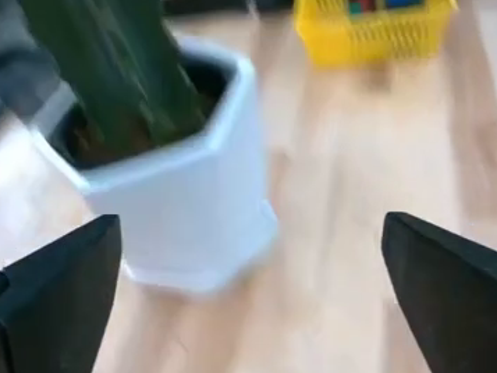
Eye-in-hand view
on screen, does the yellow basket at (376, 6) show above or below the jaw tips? In the image, the yellow basket at (376, 6) is above the jaw tips.
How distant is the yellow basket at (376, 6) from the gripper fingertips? Estimated at 0.445 m.
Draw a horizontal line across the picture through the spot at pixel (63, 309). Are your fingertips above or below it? The fingertips appear above the spot at pixel (63, 309) in the picture.
